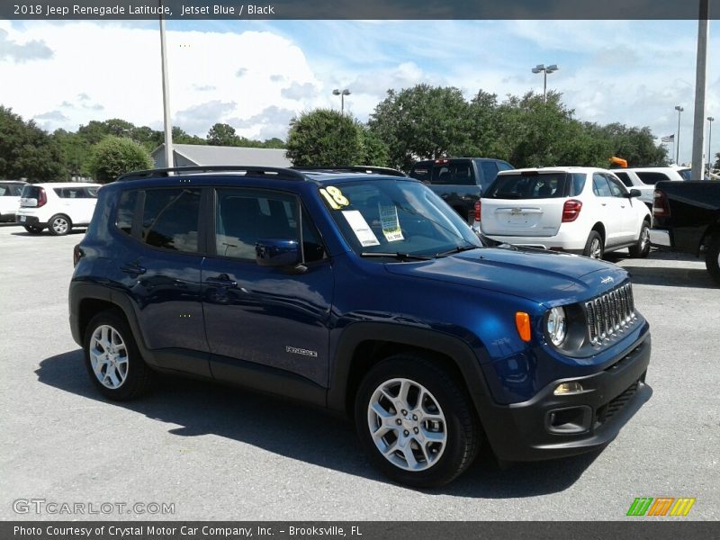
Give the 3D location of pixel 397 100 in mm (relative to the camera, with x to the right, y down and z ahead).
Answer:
(2549, -11580, 46062)

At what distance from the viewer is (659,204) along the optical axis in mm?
10516

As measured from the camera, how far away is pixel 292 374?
14.1 ft

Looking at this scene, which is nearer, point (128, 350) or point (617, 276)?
point (617, 276)

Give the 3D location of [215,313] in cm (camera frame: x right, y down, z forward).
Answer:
(-100, 30, 466)

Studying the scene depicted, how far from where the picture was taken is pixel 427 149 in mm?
45094

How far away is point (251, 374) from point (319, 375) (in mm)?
598

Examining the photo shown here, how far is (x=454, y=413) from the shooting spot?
3.64 metres

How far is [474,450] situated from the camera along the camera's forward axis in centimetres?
371

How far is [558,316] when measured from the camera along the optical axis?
12.1 feet

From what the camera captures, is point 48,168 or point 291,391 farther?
point 48,168

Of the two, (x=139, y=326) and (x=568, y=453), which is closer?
(x=568, y=453)

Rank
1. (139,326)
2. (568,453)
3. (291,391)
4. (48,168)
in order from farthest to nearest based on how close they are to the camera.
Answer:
(48,168) > (139,326) > (291,391) > (568,453)

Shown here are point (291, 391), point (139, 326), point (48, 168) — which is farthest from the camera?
point (48, 168)

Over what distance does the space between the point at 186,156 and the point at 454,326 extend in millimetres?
59679

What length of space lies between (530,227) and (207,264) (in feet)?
23.0

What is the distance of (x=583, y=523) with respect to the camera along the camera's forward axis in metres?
3.44

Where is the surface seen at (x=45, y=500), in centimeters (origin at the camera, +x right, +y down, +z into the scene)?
(-178, 130, 381)

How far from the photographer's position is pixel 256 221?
4.68 meters

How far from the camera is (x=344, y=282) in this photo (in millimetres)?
4070

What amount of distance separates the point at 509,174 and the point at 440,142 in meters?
34.4

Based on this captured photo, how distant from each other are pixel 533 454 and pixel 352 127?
22.7m

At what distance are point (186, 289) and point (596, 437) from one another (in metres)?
2.88
